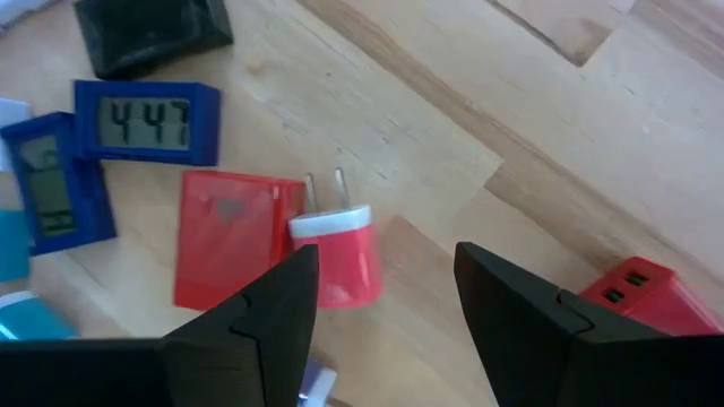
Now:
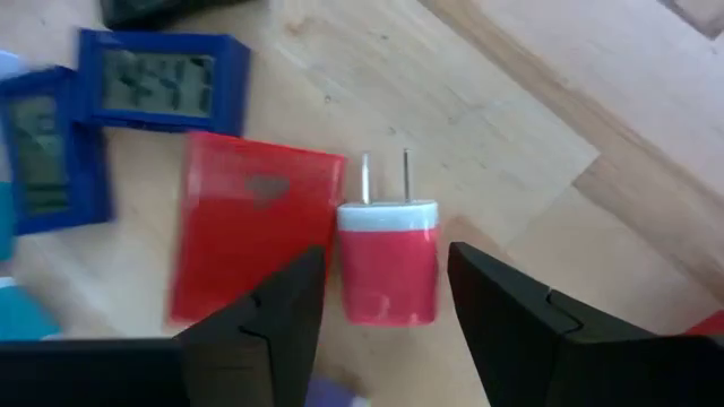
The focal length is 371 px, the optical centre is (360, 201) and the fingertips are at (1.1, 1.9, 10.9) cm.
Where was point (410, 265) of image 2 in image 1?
[350, 256]
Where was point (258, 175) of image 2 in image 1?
[229, 200]
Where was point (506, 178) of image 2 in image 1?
[432, 183]
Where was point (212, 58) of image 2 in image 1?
[187, 101]
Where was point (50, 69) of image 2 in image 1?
[51, 114]
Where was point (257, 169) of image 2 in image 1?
[228, 195]
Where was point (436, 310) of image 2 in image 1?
[378, 291]
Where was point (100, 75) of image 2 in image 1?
[94, 118]
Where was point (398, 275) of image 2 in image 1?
[342, 264]
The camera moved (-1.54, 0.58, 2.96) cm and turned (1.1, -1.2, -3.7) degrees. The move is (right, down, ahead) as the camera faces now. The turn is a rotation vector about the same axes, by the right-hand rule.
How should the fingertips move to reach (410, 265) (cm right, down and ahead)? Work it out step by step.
In image 1: (350, 256)
Lens distortion: small
Without the rotation = (350, 256) rotated by (-1.1, 1.2, 3.7) degrees = (354, 263)
Disparity in x = 354 - 410 = -56 px
Pixels from centre = 354 - 360 = -6 px
Depth = (focal length * move right - pixels from centre * move ahead) / disparity = (371 * (-1.54) - (-6) * 2.96) / (-56) = (-571.34 - (-17.76)) / (-56) = -553.58 / (-56) = 9.9 cm
Right of the camera = (x - centre x) * depth / focal length = (410 - 360) * 9.9 / 371 = 1.3 cm
Down from the camera = (y - centre y) * depth / focal length = (265 - 201) * 9.9 / 371 = 1.7 cm
Offset = (right, down, depth) - fingertips = (1.3, 1.7, 9.9) - (1.1, 1.9, 10.9) = (0.2, -0.2, -1.0) cm
Between the fingers? yes
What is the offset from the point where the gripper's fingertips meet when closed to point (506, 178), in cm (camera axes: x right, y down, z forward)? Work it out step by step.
In image 1: (432, 183)
Lens distortion: small
Without the rotation = (432, 183) rotated by (-1.1, 1.2, 3.7) degrees = (441, 195)
Disparity in x = 441 - 506 = -65 px
Pixels from centre = 441 - 360 = 81 px
Depth = (focal length * move right - pixels from centre * move ahead) / disparity = (371 * (-1.54) - 81 * 2.96) / (-65) = (-571.34 - 239.76) / (-65) = -811.1 / (-65) = 12.5 cm
Right of the camera = (x - centre x) * depth / focal length = (506 - 360) * 12.5 / 371 = 4.9 cm
Down from the camera = (y - centre y) * depth / focal length = (178 - 201) * 12.5 / 371 = -0.8 cm
Offset = (right, down, depth) - fingertips = (4.9, -0.8, 12.5) - (1.1, 1.9, 10.9) = (3.8, -2.7, 1.6) cm
Between the fingers? no
